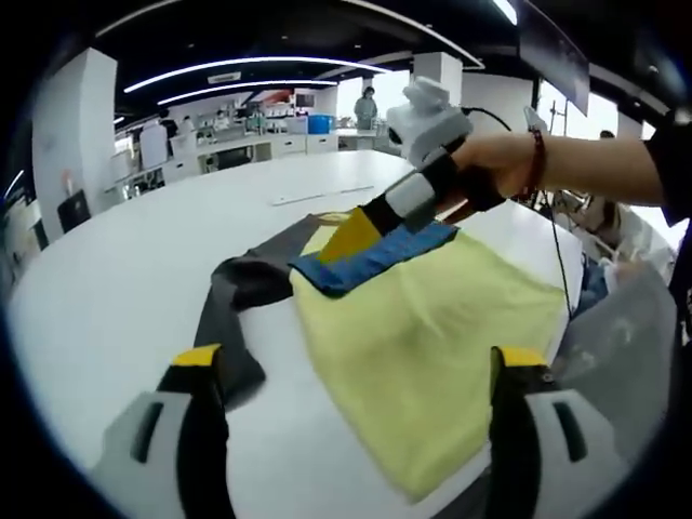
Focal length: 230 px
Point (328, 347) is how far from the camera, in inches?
8.2 inches
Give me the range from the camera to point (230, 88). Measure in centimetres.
438.1 centimetres
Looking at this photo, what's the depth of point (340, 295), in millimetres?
270 millimetres
